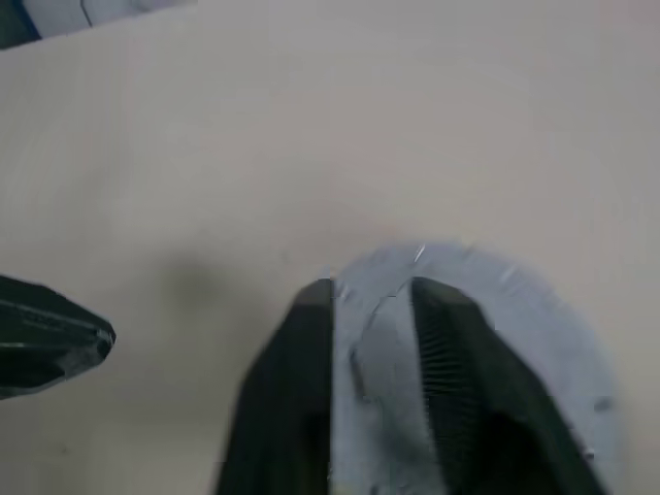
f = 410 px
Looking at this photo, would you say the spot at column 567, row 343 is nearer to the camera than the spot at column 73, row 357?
nope
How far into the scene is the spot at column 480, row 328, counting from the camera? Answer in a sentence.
It's about 73 millimeters away.
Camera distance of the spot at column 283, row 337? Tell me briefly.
70 millimeters, roughly.
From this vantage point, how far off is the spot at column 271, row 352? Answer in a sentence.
It's 68 millimeters away.
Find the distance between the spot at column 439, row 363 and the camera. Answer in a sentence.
It's 79 millimeters away.
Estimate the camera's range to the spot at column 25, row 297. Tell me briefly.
Roughly 87 millimeters from the viewpoint.
